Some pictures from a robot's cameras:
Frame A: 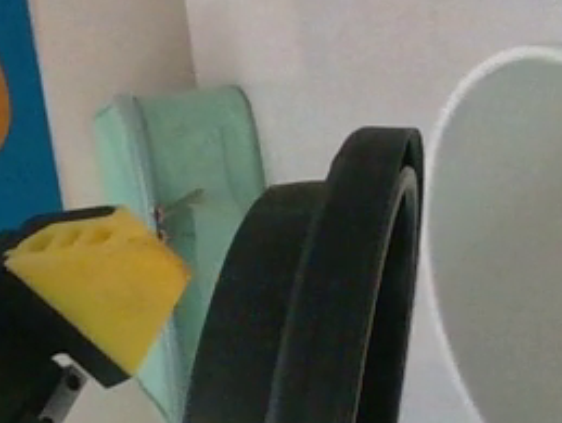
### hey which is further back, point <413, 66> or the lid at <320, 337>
It would be point <413, 66>.

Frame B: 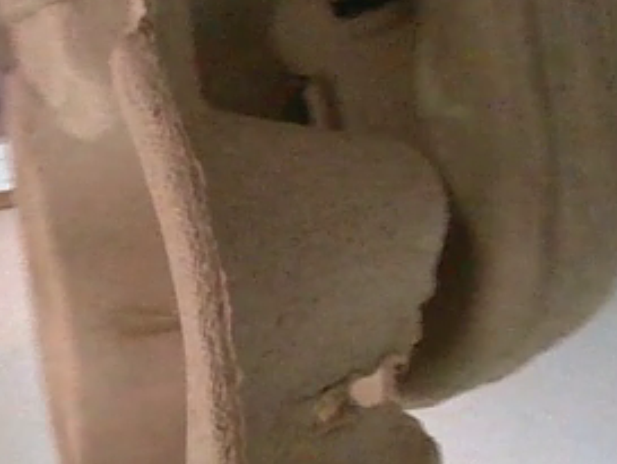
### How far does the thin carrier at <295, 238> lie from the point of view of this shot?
I'd estimate 0.101 meters.

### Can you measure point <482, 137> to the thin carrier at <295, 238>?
About 0.054 meters apart.

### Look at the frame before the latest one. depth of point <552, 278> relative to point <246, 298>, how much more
0.087 meters more distance.

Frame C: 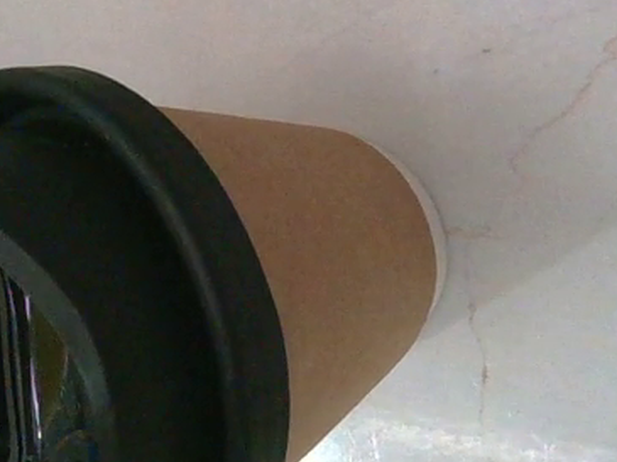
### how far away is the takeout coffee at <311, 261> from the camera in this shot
Depth: 0.102 meters.

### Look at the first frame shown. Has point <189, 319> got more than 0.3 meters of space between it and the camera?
Yes

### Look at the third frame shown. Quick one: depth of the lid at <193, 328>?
I'd say 0.081 meters.

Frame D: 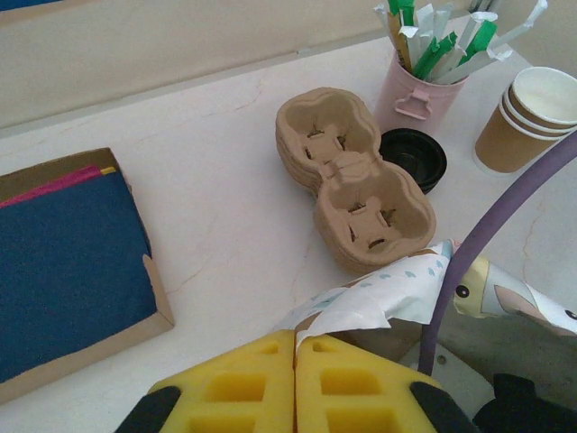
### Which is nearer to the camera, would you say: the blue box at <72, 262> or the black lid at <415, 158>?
It looks like the blue box is nearer.

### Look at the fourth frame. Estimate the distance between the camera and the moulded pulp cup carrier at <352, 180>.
Approximately 0.365 meters.

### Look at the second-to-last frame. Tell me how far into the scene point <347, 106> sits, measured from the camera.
0.170 meters.

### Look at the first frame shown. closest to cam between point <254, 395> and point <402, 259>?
point <254, 395>

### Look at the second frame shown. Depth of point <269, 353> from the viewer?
I'd say 0.096 meters.

